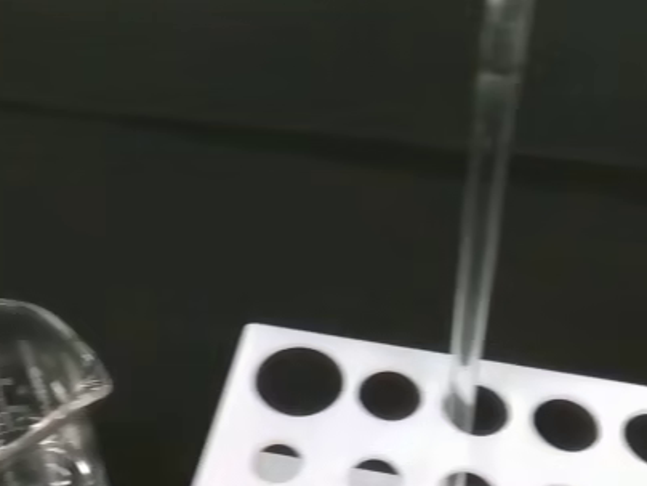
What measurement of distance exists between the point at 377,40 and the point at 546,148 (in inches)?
5.43

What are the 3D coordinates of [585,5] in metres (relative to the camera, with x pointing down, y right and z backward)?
(-0.157, 0.173, -0.655)

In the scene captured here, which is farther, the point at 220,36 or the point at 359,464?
the point at 220,36

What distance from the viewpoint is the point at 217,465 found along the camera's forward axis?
11.75 inches

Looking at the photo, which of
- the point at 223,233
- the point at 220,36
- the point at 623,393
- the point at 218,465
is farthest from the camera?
the point at 220,36

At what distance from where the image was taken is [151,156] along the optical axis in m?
0.537

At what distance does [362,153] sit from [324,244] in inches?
2.96

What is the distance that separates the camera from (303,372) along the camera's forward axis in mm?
398

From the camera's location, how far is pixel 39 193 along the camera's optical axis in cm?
51.4

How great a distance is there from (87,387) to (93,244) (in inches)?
7.23

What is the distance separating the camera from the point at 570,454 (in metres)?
0.306

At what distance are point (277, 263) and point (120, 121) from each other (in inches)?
5.67

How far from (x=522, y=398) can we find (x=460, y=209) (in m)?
0.205

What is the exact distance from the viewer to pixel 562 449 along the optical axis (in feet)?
1.009

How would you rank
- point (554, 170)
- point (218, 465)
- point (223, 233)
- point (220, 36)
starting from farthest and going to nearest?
point (220, 36) > point (554, 170) > point (223, 233) > point (218, 465)

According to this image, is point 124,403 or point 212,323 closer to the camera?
point 124,403

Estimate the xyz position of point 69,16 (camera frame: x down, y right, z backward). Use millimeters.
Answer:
(-145, -163, -633)

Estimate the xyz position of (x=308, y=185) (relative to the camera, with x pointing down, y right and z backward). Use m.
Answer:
(-0.031, -0.008, -0.523)

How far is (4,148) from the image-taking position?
1.767 ft

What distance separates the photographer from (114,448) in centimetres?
40.3

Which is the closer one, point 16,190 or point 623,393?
point 623,393

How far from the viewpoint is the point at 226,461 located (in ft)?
0.984

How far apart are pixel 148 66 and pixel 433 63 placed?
17.4 cm
